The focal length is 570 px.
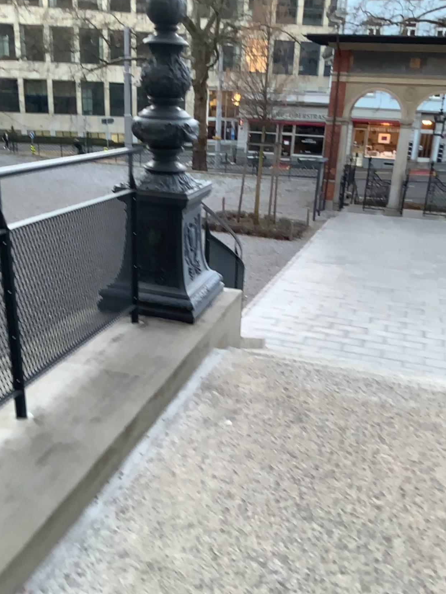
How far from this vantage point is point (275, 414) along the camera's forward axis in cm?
281

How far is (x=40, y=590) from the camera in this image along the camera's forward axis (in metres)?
1.77

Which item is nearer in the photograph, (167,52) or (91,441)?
(91,441)

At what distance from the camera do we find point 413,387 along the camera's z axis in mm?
3115

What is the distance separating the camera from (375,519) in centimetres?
213

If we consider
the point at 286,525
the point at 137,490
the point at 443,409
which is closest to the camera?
the point at 286,525

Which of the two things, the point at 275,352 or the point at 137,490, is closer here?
the point at 137,490

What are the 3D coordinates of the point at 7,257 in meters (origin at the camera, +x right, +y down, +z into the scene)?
(-0.76, -0.14, 2.02)

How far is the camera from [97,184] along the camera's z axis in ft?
9.11

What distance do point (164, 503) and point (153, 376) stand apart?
74cm

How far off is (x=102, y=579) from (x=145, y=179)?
2168 mm

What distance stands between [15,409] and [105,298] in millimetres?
1013

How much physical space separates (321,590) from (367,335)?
7.76 feet

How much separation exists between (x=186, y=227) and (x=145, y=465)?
1.62 meters

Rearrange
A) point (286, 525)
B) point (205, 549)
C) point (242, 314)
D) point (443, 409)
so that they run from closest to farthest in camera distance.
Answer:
1. point (205, 549)
2. point (286, 525)
3. point (443, 409)
4. point (242, 314)

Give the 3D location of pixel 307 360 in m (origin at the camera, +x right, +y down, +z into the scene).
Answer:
(0.51, 0.39, 3.46)

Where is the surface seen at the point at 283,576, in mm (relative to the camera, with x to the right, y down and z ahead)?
(197, 910, 1854)

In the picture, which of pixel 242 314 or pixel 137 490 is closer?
pixel 137 490

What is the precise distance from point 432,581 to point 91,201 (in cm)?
210

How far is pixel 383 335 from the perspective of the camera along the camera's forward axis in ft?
13.1

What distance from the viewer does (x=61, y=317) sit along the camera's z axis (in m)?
2.62

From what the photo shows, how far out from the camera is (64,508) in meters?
2.02

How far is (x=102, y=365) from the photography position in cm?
284
